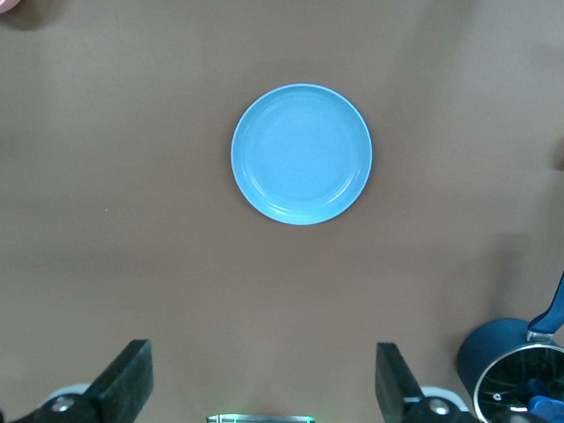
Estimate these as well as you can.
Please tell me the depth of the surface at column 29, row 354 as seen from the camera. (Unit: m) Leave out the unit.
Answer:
0.671
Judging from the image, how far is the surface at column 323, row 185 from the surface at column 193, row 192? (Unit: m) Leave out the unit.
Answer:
0.196
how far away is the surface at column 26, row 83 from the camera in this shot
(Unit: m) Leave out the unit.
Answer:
0.548
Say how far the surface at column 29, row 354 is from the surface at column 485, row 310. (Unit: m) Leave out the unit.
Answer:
0.784
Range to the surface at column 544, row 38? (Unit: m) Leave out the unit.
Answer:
0.502
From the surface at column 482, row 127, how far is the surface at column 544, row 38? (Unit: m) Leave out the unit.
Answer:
0.136
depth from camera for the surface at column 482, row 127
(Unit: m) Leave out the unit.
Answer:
0.536
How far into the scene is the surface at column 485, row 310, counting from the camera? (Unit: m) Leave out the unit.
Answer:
0.613
